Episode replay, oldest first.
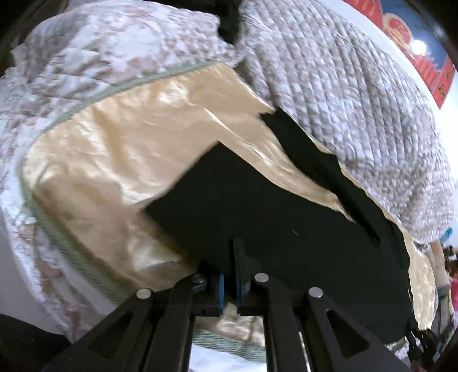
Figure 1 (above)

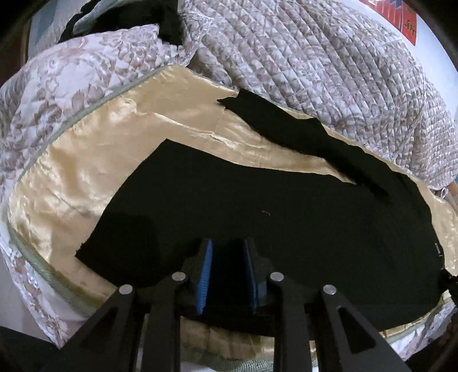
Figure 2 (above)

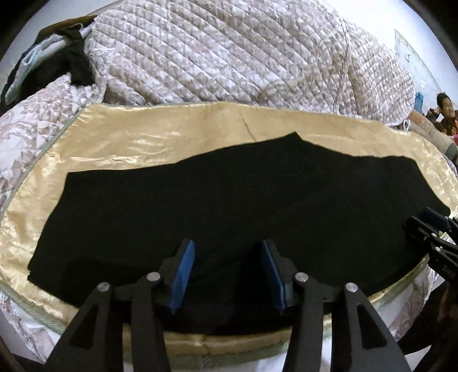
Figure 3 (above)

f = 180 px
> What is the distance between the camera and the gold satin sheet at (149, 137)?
About 10.7 inches.
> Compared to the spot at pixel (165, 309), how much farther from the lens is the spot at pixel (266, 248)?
About 1.7 inches.
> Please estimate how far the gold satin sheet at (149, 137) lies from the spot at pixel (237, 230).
About 9.2 inches.
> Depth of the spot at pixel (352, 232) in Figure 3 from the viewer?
About 5.1 inches.
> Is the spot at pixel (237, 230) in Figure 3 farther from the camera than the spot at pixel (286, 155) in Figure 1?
No.
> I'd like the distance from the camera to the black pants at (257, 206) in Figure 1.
About 6.8 inches.
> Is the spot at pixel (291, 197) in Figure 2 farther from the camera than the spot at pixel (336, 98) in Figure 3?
No.
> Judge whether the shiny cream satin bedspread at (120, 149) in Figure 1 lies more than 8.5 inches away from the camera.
No.
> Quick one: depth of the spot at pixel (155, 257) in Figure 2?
About 4.1 inches.
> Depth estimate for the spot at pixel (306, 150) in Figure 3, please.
About 8.4 inches.
